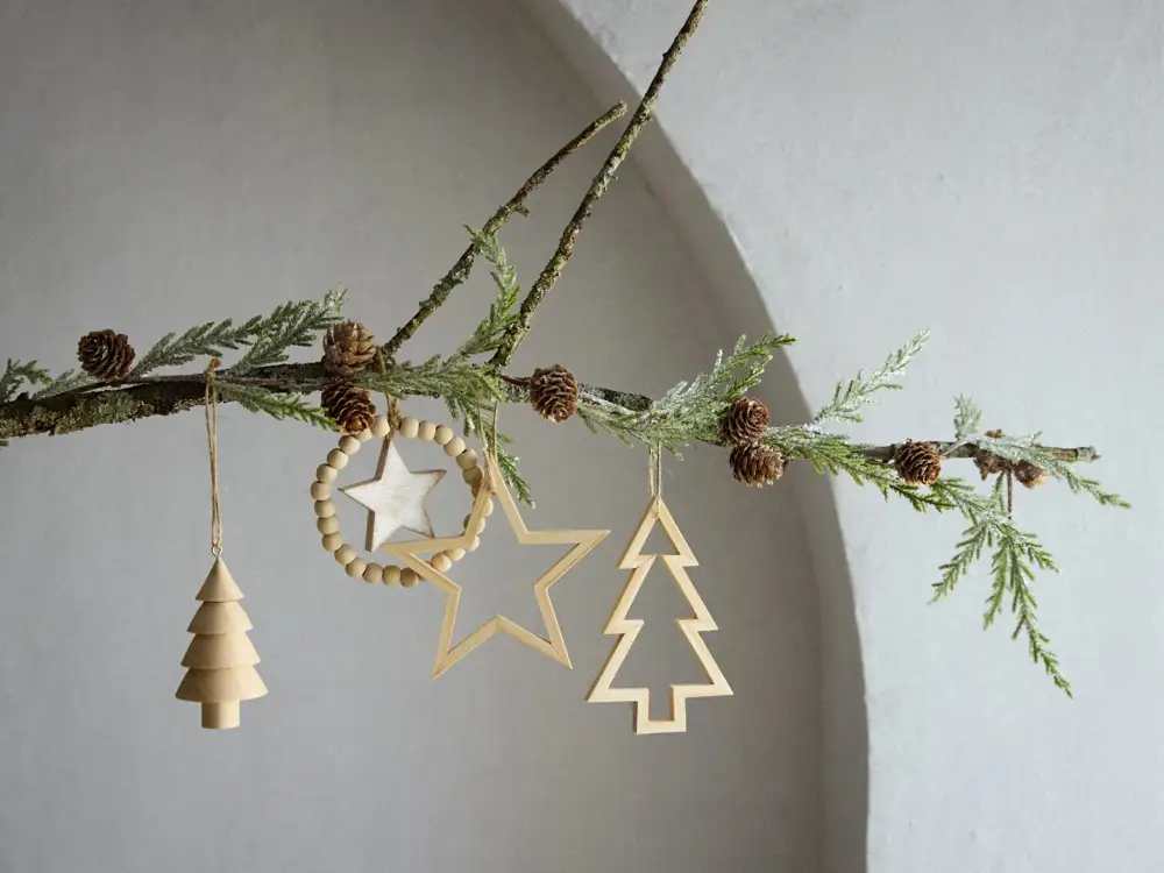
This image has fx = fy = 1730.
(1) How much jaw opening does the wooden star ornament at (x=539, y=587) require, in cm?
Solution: 10.8 centimetres
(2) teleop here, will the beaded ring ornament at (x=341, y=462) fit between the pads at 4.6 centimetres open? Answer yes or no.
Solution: No
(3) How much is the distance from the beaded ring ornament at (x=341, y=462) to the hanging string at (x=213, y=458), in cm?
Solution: 6.3 centimetres
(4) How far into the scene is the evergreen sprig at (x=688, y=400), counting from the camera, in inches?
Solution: 34.1 inches
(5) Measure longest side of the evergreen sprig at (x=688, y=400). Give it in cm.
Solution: 11.0 centimetres
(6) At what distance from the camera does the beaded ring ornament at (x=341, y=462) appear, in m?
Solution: 0.863 metres
